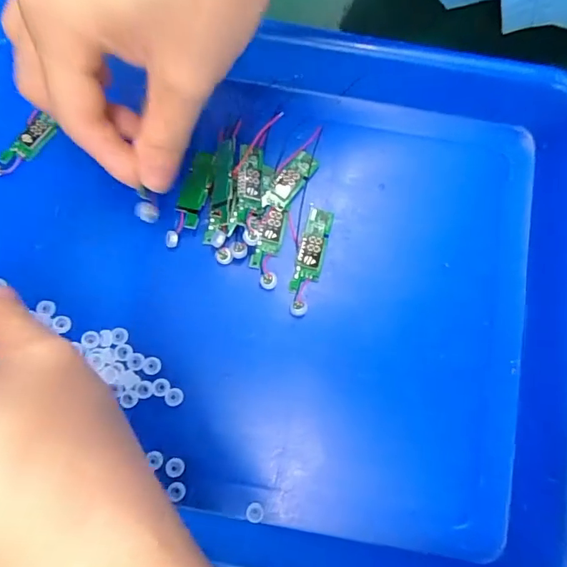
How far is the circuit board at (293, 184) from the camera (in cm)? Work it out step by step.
Edge pixels: (305, 151), (264, 207)
True size ~ 3.5 cm
Size in pixels = sqrt((305 - 264)**2 + (207 - 151)**2) = 69 px
Focal length ~ 470 px
Depth = focal length * true size / size in pixels = 470 * 3.5 / 69 = 23.8 cm
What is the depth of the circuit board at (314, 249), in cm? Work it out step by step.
Edge pixels: (315, 207), (295, 293)
True size ~ 4.2 cm
Size in pixels = sqrt((315 - 295)**2 + (293 - 207)**2) = 88 px
Depth = focal length * true size / size in pixels = 470 * 4.2 / 88 = 22.4 cm
